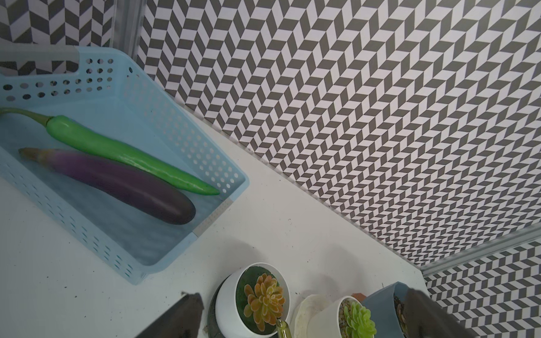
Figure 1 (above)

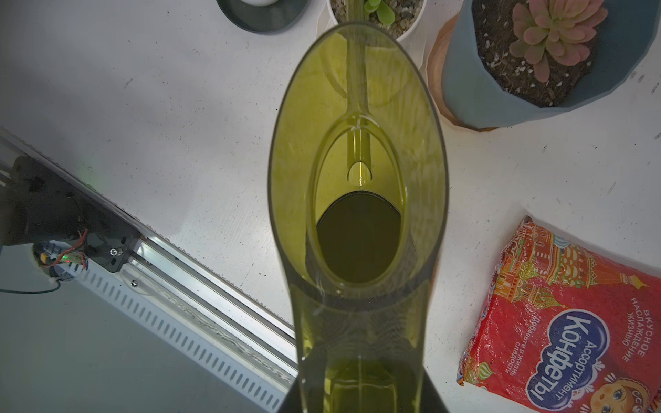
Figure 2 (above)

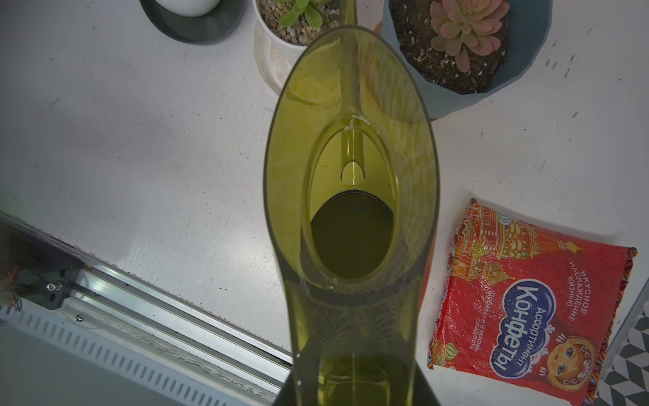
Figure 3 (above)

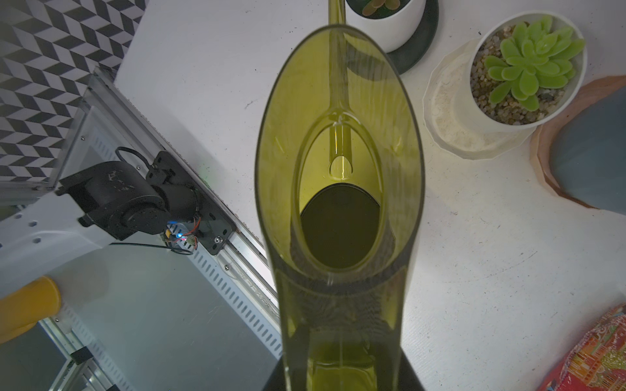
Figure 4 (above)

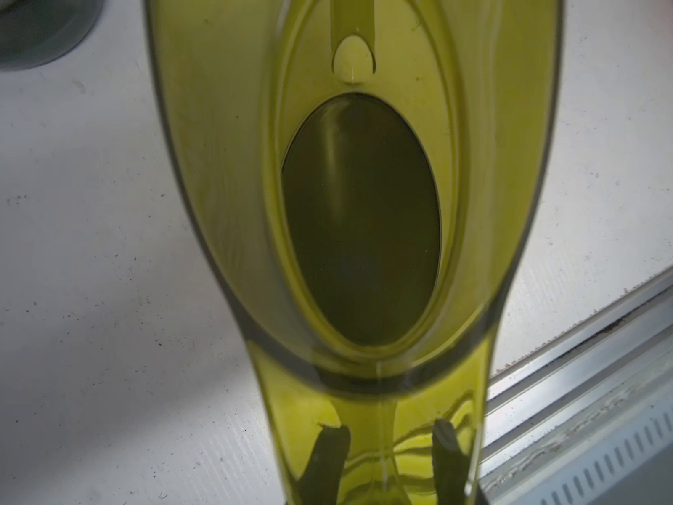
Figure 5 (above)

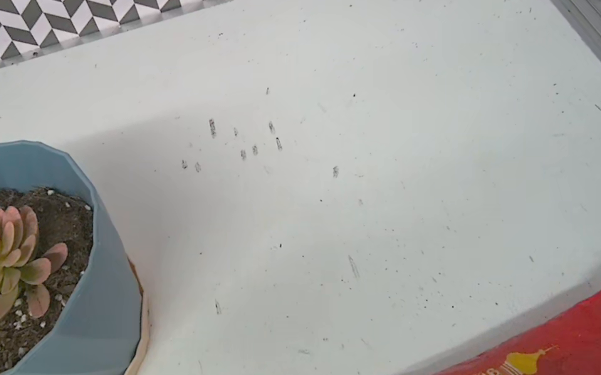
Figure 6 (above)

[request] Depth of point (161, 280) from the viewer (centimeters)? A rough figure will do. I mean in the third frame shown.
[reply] The camera's distance to point (161, 280) comes out to 30 centimetres.
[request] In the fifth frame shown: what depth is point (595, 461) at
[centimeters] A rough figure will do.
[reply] Along the camera's viewing axis, point (595, 461) is 20 centimetres out.
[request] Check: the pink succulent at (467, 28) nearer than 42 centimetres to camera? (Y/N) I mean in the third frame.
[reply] Y
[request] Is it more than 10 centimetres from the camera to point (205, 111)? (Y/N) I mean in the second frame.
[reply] Y
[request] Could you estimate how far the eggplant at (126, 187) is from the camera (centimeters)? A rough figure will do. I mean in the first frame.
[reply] Along the camera's viewing axis, the eggplant at (126, 187) is 30 centimetres out.
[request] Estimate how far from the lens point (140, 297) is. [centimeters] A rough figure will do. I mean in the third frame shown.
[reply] In camera coordinates, point (140, 297) has a depth of 30 centimetres.
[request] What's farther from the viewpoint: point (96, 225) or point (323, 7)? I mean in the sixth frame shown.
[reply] Of point (96, 225) and point (323, 7), the more distant from the viewpoint is point (323, 7).
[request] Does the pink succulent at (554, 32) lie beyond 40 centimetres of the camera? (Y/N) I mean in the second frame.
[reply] N
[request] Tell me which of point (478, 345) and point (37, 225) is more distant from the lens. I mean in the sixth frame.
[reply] Of the pair point (478, 345) and point (37, 225), the one farther out is point (478, 345).
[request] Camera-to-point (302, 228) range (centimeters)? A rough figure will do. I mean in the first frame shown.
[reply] Point (302, 228) is at a depth of 53 centimetres.
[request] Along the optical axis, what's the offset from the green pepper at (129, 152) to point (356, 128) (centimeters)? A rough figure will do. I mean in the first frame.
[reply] With the green pepper at (129, 152) set to zero depth, point (356, 128) sits at 17 centimetres.
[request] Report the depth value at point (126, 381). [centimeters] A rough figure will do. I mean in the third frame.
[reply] The depth of point (126, 381) is 31 centimetres.
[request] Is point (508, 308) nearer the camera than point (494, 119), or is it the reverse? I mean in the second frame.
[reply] Of the two, point (508, 308) and point (494, 119), the one nearest the camera is point (494, 119).
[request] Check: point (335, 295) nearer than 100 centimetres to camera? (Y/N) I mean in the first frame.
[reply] Y
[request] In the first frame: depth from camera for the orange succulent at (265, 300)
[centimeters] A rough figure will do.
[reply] From where the picture was taken, the orange succulent at (265, 300) is about 28 centimetres away.
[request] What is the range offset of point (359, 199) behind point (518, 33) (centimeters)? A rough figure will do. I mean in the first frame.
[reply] The offset in depth of point (359, 199) relative to point (518, 33) is 29 centimetres.
